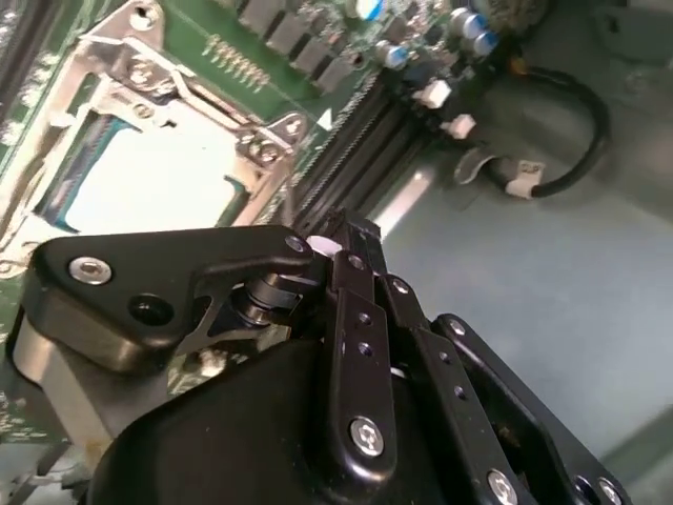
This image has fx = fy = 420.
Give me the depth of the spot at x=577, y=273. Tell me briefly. Around 134 mm.
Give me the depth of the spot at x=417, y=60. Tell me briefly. Around 152 mm.
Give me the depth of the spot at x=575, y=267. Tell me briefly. Around 135 mm.
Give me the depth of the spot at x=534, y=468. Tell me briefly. Around 84 mm.
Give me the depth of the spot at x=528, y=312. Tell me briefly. Around 141 mm.
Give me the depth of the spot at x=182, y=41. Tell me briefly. Around 120 mm.
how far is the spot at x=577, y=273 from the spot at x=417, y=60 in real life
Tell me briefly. ~93 mm
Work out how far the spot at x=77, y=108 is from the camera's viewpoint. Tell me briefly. About 118 mm.
